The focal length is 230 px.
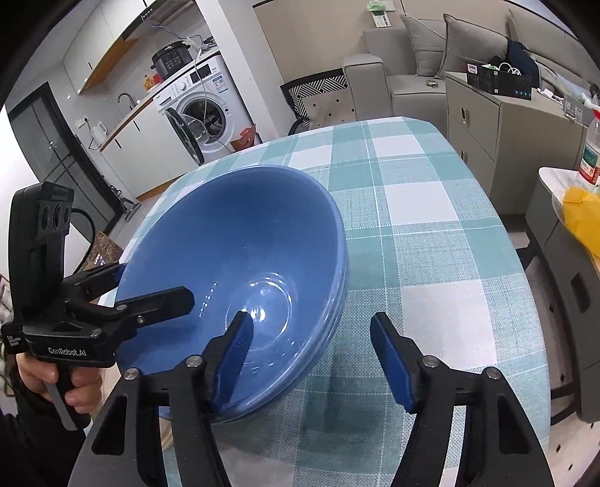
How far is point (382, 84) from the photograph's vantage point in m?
0.779

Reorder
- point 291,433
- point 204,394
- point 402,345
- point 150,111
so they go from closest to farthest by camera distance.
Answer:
point 204,394
point 402,345
point 291,433
point 150,111

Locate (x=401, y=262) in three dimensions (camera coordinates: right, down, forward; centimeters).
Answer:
(8.3, 0.3, 19.9)

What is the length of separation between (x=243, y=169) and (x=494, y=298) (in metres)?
0.231

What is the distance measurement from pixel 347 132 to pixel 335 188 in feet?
0.630

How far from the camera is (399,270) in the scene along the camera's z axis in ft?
0.639

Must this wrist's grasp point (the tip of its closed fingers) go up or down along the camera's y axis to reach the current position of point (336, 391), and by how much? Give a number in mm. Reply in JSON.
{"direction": "down", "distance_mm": 61}

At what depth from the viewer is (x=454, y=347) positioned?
140 mm

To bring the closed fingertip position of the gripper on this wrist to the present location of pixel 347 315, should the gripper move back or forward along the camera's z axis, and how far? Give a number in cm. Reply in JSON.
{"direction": "forward", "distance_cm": 5.6}

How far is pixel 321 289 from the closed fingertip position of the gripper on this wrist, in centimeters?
2.4

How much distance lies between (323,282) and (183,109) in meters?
1.657

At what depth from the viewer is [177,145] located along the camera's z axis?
4.811 ft

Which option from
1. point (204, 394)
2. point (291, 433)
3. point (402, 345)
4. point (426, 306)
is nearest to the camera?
point (204, 394)

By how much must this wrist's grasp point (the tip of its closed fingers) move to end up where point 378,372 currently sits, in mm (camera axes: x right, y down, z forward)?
(49, 46, 20)

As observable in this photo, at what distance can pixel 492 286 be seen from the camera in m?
0.154

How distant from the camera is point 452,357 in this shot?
0.136 m

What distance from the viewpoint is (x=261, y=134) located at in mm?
1331

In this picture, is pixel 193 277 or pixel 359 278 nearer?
pixel 193 277

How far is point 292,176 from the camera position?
0.482 feet

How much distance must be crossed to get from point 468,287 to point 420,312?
5.0 cm

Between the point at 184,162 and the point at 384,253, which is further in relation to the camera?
the point at 184,162

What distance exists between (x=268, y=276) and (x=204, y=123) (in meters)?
1.540

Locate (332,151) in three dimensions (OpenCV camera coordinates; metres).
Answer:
(0.037, -0.185, 0.365)

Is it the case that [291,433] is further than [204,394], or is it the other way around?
[291,433]

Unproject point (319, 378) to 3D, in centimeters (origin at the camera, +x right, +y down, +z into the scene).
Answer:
(0.6, 9.1, 16.0)

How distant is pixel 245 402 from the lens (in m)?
0.069

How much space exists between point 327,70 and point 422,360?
1.922 meters
